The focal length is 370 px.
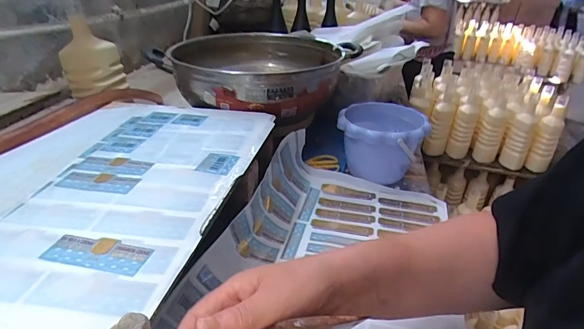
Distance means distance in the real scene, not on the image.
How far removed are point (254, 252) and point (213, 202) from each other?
0.147 meters

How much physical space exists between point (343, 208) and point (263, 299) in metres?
0.364

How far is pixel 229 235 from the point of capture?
470 mm

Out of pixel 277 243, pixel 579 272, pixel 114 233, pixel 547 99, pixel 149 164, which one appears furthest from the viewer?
pixel 547 99

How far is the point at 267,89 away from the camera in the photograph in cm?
57.8

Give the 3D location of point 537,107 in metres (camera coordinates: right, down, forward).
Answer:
(0.806, -0.187, 1.226)

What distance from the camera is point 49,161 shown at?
1.560 ft

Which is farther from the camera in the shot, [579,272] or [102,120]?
[102,120]

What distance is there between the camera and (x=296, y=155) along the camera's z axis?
2.077 feet

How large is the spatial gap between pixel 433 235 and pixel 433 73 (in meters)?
1.234

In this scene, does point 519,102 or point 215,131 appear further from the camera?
point 519,102

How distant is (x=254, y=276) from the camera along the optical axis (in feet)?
0.925

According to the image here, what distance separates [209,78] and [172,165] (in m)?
0.188

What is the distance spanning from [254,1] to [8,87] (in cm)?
92.0

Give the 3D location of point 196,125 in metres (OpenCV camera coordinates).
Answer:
(-0.142, -0.058, 0.555)

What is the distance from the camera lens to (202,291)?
16.87 inches

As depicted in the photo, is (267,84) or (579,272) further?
(267,84)

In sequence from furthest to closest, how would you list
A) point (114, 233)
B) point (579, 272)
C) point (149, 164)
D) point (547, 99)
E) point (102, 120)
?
point (547, 99), point (102, 120), point (149, 164), point (114, 233), point (579, 272)

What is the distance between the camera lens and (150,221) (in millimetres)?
368

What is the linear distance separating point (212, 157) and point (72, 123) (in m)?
0.261

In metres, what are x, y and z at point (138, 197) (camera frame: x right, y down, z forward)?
(-0.164, 0.035, 0.399)

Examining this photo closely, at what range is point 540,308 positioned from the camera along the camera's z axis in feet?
0.888

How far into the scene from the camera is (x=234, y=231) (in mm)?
477
